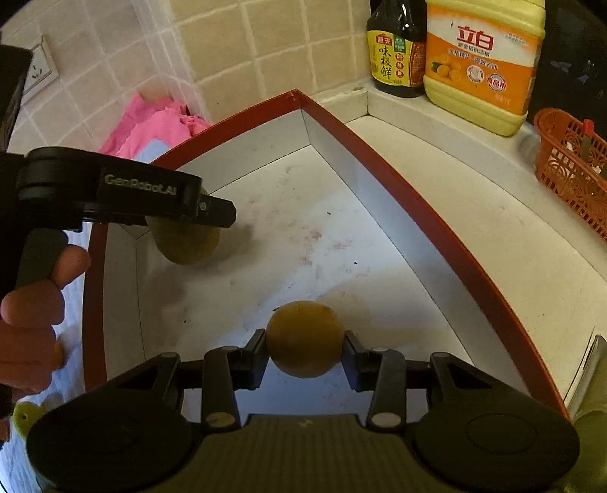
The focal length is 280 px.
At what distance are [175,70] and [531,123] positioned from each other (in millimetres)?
483

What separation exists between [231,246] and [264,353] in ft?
0.43

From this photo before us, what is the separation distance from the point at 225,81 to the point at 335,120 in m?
0.17

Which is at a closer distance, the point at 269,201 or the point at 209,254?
the point at 209,254

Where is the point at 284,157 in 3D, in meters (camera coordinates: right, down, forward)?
(-0.023, -0.110, 0.273)

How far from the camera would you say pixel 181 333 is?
0.20 meters

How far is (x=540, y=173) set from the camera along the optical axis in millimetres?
220

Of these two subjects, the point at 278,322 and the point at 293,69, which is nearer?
the point at 278,322

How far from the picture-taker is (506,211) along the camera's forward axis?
262 mm

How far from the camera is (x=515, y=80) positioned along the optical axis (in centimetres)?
20.0

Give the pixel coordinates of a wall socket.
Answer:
(38,70)

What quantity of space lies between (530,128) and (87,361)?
1.792 ft

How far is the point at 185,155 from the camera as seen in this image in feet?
0.75

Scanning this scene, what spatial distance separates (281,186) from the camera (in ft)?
0.83

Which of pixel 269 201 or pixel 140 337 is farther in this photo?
pixel 269 201

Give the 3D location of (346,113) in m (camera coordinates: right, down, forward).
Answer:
(0.056, -0.224, 0.373)

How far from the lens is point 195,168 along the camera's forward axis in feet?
0.80

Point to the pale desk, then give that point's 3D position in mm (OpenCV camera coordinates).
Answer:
(474, 212), at (180, -57, 267)

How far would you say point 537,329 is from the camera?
190mm

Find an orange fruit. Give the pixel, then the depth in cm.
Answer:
(304, 338), 12.0 cm
